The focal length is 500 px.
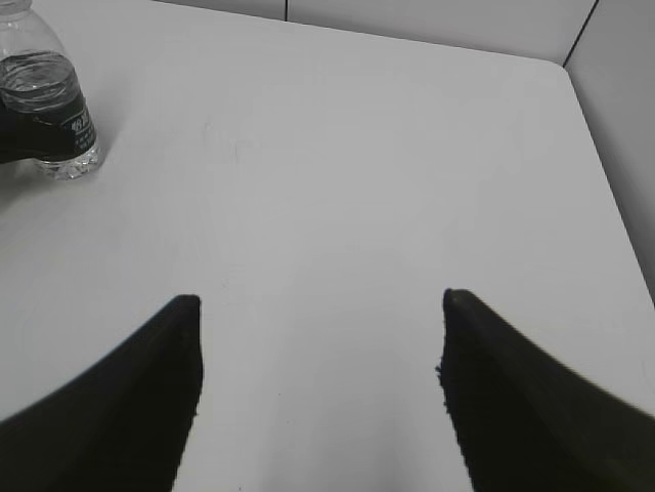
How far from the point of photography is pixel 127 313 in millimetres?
390

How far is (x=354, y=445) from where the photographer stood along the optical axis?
0.345 m

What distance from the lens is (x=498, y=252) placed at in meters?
0.469

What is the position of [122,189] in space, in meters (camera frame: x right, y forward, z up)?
(-0.194, 0.471, 0.035)

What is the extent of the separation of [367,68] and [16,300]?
0.463 m

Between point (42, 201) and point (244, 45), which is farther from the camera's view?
point (244, 45)

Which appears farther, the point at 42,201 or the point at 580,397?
the point at 42,201

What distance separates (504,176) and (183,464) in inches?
16.01

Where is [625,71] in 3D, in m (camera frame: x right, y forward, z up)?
(0.335, 0.573, 0.175)

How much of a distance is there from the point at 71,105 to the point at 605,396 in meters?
0.446

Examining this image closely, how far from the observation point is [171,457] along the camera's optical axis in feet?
0.324

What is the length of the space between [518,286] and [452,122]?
0.226 m

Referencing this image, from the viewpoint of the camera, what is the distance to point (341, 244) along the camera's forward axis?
456 mm

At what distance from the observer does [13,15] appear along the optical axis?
14.53 inches

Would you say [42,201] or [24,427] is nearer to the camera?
[24,427]

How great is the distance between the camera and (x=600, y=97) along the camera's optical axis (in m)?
0.619

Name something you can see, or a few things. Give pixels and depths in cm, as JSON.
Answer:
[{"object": "bottle", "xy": [46, 103], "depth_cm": 40.2}]

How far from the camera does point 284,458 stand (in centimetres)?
33.5
